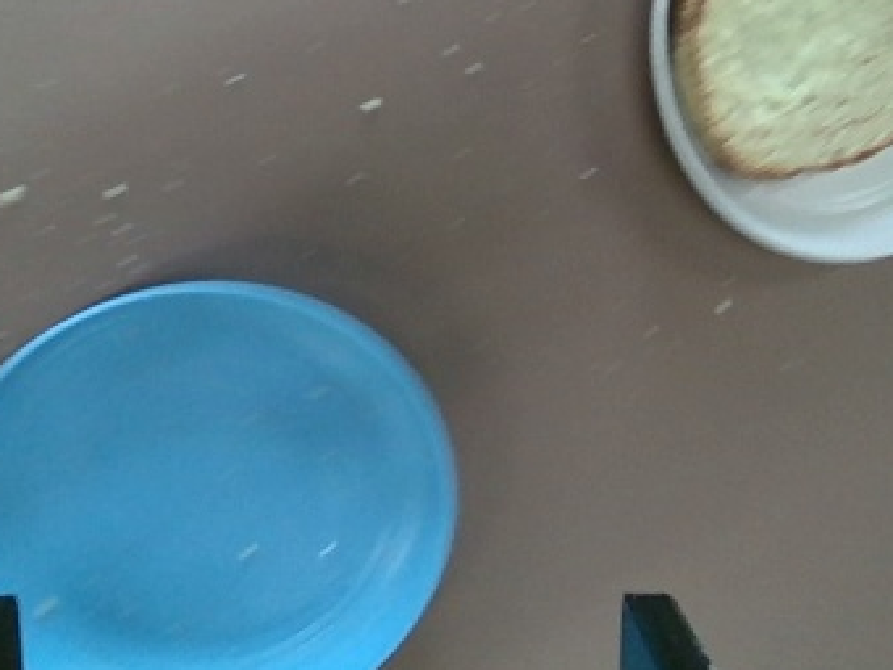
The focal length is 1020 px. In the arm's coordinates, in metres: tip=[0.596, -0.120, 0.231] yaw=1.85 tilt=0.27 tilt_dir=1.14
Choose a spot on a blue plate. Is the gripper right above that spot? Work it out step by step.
Blue plate: pixel (203, 476)
Where the gripper would land: (230, 236)
Offset right in the picture ≈ -0.017 m
Offset up in the picture ≈ -0.096 m
Picture right, in the arm's axes = (cos(yaw), sin(yaw)) = (cos(1.85), sin(1.85)) = (-0.276, 0.961)
Picture up, in the arm's axes = (-sin(yaw), cos(yaw)) = (-0.961, -0.276)
Move = offset right * picture right + offset up * picture up = -0.017 * (-0.276, 0.961) + (-0.096) * (-0.961, -0.276) = (0.097, 0.010) m
Goal = tip + move = (0.596, -0.120) + (0.097, 0.010) = (0.693, -0.110) m
Distance to move = sqrt(0.097^2 + 0.010^2) = 0.098 m
Lined up (within 0.02 m)? 0.098 >= 0.02, so no
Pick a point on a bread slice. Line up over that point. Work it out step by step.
Bread slice: pixel (839, 11)
Where the gripper would land: (230, 236)
Offset right in the picture ≈ 0.244 m
Offset up in the picture ≈ 0.078 m
Picture right, in the arm's axes = (cos(yaw), sin(yaw)) = (cos(1.85), sin(1.85)) = (-0.276, 0.961)
Picture up, in the arm's axes = (-sin(yaw), cos(yaw)) = (-0.961, -0.276)
Move = offset right * picture right + offset up * picture up = 0.244 * (-0.276, 0.961) + 0.078 * (-0.961, -0.276) = (-0.142, 0.213) m
Goal = tip + move = (0.596, -0.120) + (-0.142, 0.213) = (0.454, 0.093) m
Distance to move = sqrt((-0.142)^2 + 0.213^2) = 0.256 m
Lined up before moving (within 0.02 m)? 0.256 >= 0.02, so no
